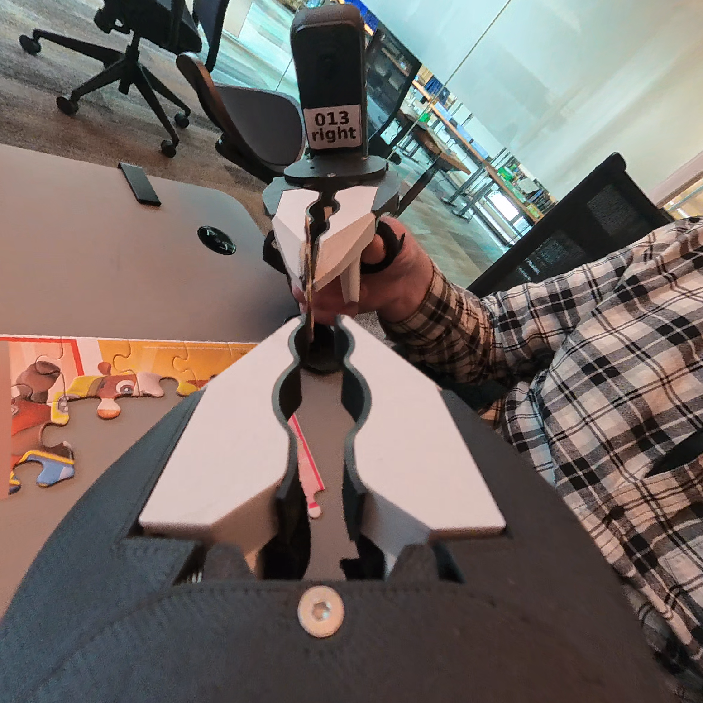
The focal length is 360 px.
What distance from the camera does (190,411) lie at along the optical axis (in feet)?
0.279

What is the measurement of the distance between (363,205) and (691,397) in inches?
13.20

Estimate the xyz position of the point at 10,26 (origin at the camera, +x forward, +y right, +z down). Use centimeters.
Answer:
(148.0, -147.5, -139.8)

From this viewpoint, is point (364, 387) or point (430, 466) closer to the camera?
point (430, 466)

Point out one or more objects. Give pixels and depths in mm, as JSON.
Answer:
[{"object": "partly built puzzle", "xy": [101, 370], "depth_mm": 184}, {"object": "grey table", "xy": [30, 229], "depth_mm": 205}, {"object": "black slab", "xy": [138, 184], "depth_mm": 286}]

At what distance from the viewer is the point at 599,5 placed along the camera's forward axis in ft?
4.494

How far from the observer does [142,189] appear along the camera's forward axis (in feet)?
0.938

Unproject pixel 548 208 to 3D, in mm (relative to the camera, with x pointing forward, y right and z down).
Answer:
(4485, 2263, -1666)

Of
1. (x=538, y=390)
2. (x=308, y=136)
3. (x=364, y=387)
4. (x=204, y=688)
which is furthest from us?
(x=538, y=390)

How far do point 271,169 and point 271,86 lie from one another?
3863 millimetres

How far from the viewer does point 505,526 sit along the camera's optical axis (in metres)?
0.065

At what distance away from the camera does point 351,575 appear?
0.688 ft

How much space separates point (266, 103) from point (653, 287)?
41.7 cm

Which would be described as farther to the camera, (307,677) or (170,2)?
(170,2)

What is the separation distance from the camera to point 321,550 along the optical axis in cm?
20.7

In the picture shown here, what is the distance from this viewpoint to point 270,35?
3893mm

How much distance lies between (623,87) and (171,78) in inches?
93.42

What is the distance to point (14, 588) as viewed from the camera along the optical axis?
0.120m
